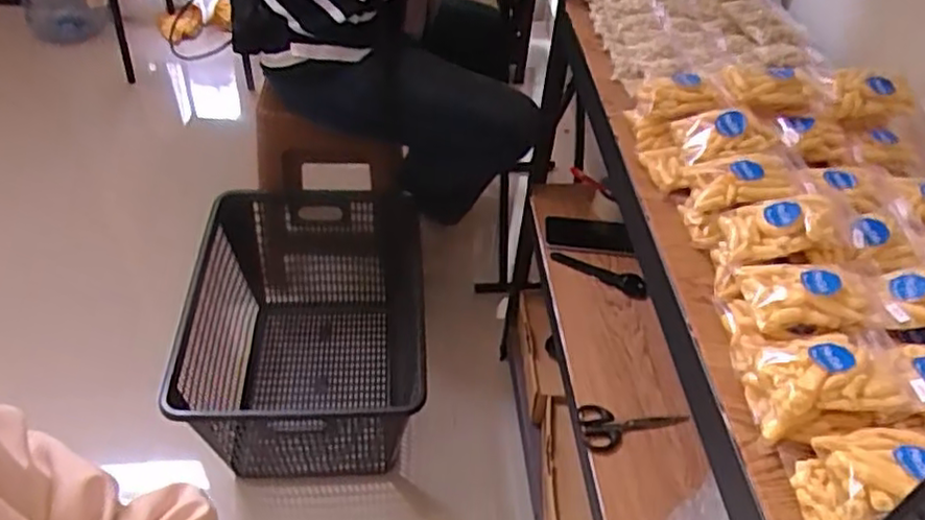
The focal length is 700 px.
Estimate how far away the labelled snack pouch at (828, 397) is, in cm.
50.8
